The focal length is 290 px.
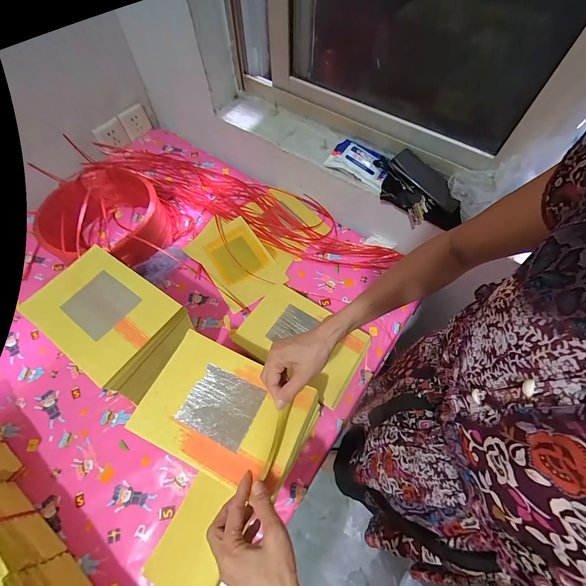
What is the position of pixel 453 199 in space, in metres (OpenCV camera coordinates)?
(0.320, -0.186, 0.585)

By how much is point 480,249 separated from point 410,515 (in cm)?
37.1

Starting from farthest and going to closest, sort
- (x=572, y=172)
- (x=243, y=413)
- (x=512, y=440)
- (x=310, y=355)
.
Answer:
1. (x=243, y=413)
2. (x=310, y=355)
3. (x=572, y=172)
4. (x=512, y=440)

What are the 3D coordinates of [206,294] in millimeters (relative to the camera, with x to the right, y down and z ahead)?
(-209, 3, 708)

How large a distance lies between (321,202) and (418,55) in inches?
20.65

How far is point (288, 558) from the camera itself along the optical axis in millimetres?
289

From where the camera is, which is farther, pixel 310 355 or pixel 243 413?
pixel 243 413

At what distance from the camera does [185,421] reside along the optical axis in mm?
427

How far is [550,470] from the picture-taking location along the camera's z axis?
182 millimetres

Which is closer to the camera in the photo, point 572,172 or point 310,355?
point 572,172

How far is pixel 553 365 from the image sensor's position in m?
0.20

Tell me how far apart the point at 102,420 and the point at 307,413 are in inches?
17.00

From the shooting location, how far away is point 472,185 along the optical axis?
57.8cm

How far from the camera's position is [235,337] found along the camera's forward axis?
1.936 feet

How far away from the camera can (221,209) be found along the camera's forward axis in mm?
831

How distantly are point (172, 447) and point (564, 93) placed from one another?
77.1 cm

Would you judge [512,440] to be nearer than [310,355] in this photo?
Yes

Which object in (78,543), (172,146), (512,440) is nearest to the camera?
(512,440)

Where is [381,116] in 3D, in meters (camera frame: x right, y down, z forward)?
(0.190, -0.380, 0.632)

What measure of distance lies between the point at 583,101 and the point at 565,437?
0.53m

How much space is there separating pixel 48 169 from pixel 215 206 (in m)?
0.49

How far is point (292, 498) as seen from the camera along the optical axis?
514 millimetres

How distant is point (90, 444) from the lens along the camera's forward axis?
558mm
